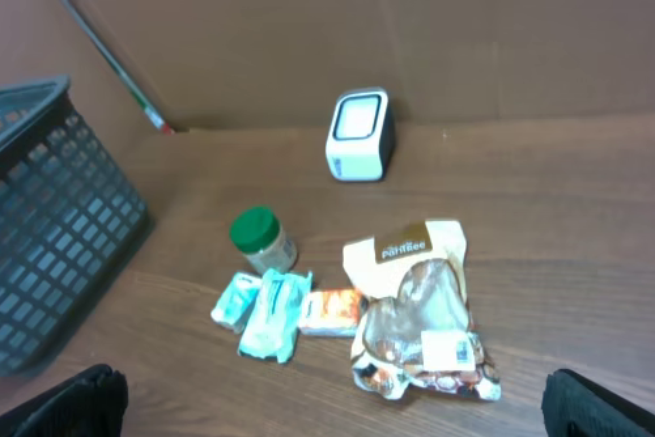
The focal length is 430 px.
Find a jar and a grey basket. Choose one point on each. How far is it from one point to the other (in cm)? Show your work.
Jar: pixel (260, 240), depth ≈ 55.0 cm
Grey basket: pixel (37, 208), depth ≈ 59.6 cm
Offset in the image plane ≈ 33.0 cm
Depth offset = 59.6 - 55.0 = 4.6 cm
Distance = sqrt(offset in the image plane^2 + depth offset^2) = sqrt(33.0^2 + 4.6^2) = 33.3 cm
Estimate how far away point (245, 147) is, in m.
0.872
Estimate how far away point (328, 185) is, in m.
0.698
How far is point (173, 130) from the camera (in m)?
1.086
